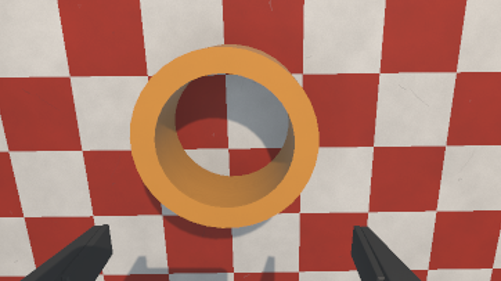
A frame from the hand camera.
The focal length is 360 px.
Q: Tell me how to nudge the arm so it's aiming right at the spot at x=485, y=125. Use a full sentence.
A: In the plane at right angles to the fingers, the tool must move to align with the spot at x=485, y=125 by 16.2cm right and 0.8cm up.
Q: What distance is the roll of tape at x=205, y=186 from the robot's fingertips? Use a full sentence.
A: The gap from the gripper tips to the roll of tape is around 10.3cm.
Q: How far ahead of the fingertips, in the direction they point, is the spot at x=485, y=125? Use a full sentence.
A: The remaining forward travel before the fingers are even with the spot at x=485, y=125 is 12.3cm.
